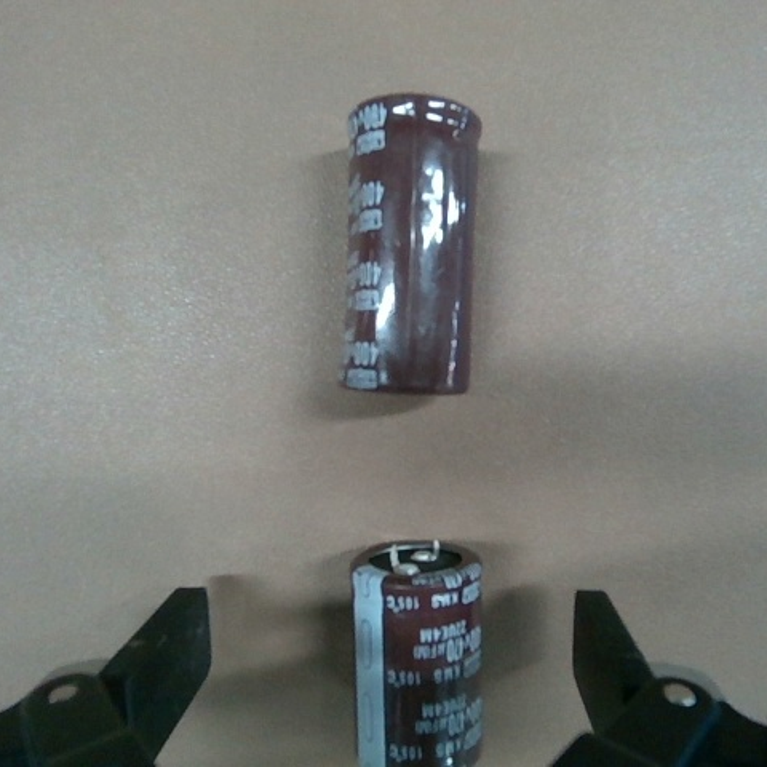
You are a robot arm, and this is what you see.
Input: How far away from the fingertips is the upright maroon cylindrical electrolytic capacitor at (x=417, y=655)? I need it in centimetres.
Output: approx 3.6 cm
